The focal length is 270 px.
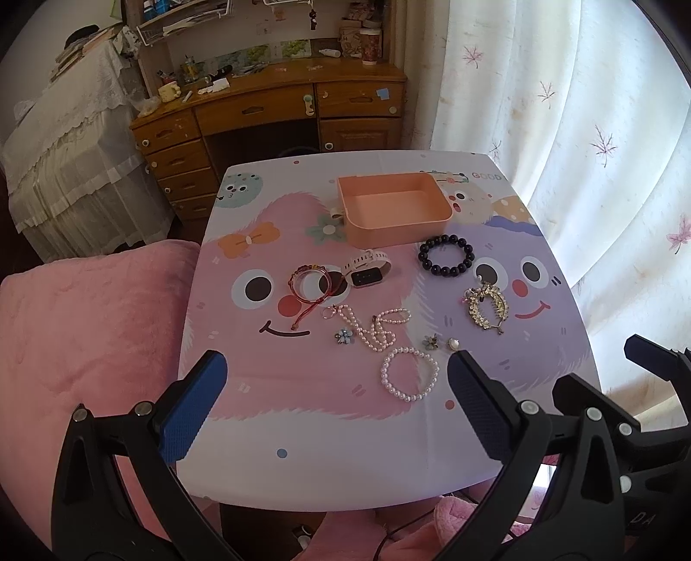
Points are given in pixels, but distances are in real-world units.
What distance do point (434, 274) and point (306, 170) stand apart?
1.130ft

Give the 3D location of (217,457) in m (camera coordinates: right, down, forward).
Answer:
(-0.155, 0.238, 0.250)

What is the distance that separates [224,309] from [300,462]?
0.241 metres

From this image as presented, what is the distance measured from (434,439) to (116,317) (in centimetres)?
72.2

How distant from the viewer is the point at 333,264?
0.404 m

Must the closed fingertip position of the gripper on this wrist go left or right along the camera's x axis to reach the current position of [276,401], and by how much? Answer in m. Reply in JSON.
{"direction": "left", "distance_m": 0.077}

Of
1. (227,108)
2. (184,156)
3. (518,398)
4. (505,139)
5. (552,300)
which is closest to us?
(518,398)

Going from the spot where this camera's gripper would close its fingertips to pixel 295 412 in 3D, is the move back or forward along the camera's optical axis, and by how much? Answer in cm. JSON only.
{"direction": "forward", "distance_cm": 15.8}

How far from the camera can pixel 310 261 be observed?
1.342 feet

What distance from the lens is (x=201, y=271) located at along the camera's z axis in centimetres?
40.8

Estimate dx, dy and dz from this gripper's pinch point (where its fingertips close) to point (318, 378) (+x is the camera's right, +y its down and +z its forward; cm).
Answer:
(-2.5, 10.0, 18.1)

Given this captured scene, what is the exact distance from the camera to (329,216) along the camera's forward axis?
46.1cm

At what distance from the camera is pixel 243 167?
0.564 meters

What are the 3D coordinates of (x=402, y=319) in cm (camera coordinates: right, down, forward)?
(8.7, 6.6, 35.1)

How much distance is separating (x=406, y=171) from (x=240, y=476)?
2.017 ft

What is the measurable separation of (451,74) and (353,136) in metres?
0.551

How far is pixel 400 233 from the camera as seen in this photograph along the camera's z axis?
39.4 cm

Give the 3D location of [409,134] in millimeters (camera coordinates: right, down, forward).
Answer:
(281, -543, 931)

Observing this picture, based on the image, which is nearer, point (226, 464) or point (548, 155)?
point (226, 464)

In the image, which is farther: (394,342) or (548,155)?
(548,155)

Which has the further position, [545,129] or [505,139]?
[505,139]

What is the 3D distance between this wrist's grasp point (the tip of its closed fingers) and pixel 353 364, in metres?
0.207

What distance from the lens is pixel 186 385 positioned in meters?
0.078

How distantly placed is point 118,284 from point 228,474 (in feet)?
1.953

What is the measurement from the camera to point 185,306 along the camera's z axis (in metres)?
0.596

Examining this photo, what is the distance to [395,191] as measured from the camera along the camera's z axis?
0.486 meters

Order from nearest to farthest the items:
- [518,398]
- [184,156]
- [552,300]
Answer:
[518,398], [552,300], [184,156]
